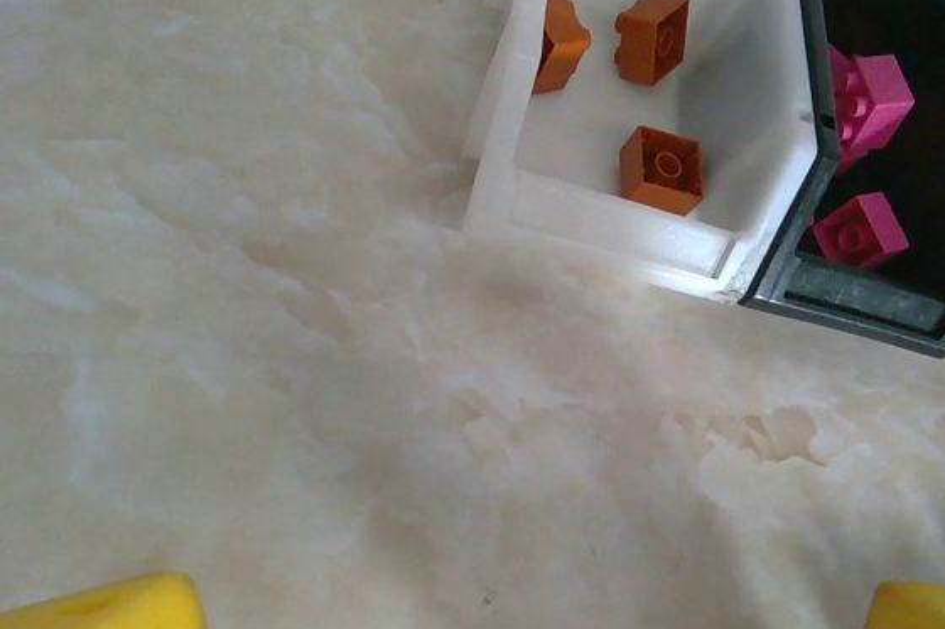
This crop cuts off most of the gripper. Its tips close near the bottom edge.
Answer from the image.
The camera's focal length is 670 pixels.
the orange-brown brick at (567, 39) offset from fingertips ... right: 1.4 cm; up: 7.5 cm; forward: 24.9 cm
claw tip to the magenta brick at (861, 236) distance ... 29.7 cm
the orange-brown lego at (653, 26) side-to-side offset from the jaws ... right: 5.5 cm
